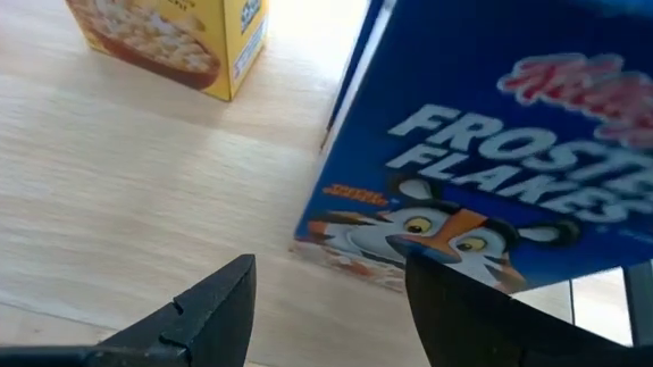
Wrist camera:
toward the cereal box at (490,174), the camera-relative depth direction for the yellow box at (192,40): closer
Horizontal side of the fingertips where the yellow box at (192,40) appears: left
If the yellow box at (192,40) were picked up and set down at the cereal box at (490,174), it would have traveled across the image to the right.
